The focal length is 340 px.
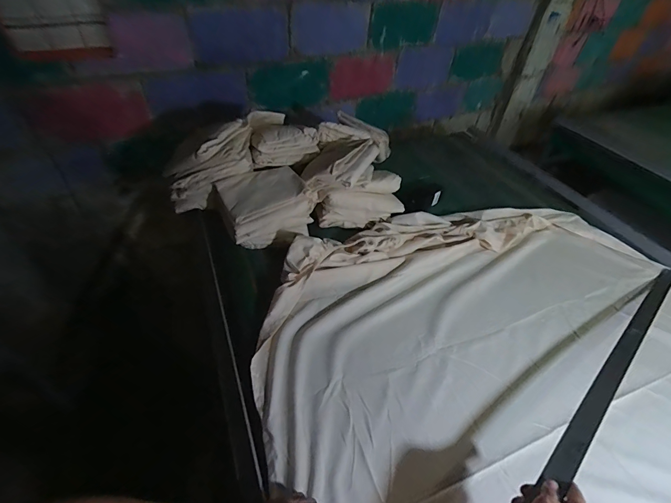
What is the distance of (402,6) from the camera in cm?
165.5

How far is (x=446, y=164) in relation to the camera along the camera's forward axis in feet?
4.546

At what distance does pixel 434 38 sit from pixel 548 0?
794mm

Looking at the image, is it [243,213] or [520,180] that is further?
[520,180]

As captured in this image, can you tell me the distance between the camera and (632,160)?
1879 millimetres

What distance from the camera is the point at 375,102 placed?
1.937 meters

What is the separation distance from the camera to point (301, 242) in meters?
0.870

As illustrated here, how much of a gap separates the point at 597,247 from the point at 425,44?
4.606 feet

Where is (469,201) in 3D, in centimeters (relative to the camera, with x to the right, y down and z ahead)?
(48.5, -18.2, 124.7)

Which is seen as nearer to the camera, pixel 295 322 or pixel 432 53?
pixel 295 322

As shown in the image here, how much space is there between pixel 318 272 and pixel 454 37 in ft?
5.796

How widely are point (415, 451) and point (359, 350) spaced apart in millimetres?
218

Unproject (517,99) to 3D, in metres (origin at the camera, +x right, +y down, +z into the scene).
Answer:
(1.261, -1.051, 2.373)

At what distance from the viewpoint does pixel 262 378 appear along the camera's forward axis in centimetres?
70.8

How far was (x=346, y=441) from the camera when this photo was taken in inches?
24.57

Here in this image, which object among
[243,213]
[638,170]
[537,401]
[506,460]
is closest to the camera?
[506,460]

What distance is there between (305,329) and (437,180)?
80.5 centimetres

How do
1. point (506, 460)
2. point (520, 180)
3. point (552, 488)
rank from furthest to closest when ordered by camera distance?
1. point (520, 180)
2. point (506, 460)
3. point (552, 488)

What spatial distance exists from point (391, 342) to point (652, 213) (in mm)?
2084

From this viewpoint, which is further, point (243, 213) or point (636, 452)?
point (243, 213)

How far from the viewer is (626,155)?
188.9cm

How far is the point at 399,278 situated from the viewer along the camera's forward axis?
89.6cm

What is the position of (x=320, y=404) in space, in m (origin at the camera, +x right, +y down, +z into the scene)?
(-0.029, 0.299, 0.673)
